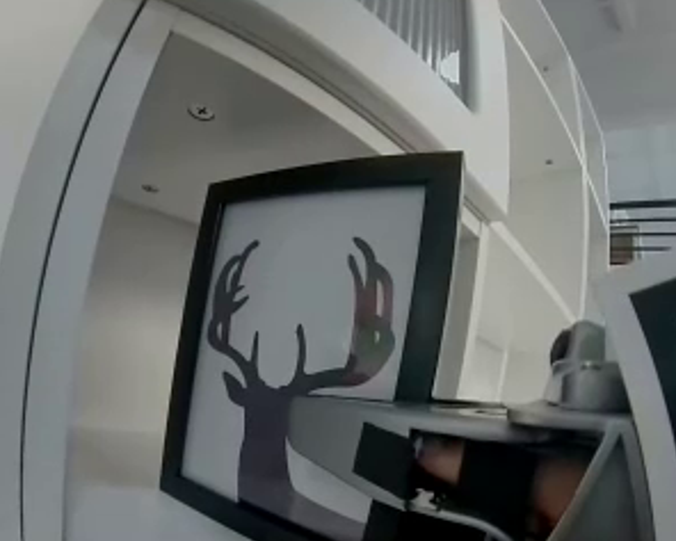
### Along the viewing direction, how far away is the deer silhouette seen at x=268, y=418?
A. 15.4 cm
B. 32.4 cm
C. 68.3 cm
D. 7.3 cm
A

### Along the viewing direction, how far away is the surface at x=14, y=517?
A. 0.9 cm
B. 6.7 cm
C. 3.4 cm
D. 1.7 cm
B

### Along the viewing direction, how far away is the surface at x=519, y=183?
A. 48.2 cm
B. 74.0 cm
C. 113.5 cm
B

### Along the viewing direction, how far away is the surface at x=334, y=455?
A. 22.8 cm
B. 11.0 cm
B

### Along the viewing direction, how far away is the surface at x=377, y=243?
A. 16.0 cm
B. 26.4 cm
A

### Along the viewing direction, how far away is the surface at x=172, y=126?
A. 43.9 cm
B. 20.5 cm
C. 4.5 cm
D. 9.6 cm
B

